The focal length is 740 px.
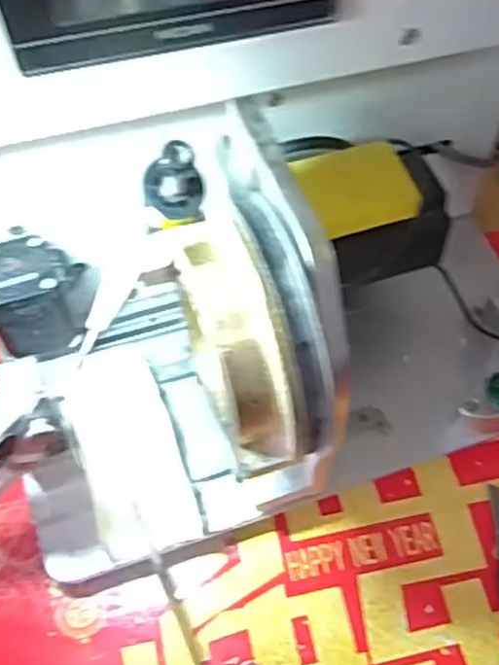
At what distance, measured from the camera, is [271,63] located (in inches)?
15.59

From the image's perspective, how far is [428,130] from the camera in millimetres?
476

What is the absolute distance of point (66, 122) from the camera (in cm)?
39.0

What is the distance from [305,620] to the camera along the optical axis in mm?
406

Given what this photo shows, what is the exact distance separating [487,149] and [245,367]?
0.297 metres

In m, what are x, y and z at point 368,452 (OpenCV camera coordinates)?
(0.075, 0.076, 0.452)

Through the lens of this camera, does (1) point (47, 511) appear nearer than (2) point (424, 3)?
No

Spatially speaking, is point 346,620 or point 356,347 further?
point 356,347

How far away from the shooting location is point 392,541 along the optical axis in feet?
1.413

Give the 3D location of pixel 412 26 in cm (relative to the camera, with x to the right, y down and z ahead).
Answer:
(8.0, -14.6, 36.8)

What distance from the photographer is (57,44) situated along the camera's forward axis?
1.033 feet

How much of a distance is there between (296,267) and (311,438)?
0.073 metres

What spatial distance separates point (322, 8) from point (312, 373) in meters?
0.162

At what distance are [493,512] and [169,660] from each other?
0.213 m

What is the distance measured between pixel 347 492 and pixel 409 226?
6.59 inches

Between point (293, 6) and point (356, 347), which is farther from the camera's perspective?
point (356, 347)

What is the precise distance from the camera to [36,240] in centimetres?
42.9

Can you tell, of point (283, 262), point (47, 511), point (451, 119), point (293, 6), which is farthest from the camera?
point (451, 119)

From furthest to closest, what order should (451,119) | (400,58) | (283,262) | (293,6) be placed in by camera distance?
(451,119)
(400,58)
(293,6)
(283,262)

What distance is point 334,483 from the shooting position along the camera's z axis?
1.474ft

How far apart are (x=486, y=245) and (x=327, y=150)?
0.180 meters

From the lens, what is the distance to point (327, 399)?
0.962 feet

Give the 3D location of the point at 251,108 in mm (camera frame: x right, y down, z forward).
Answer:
(2, -96, 335)
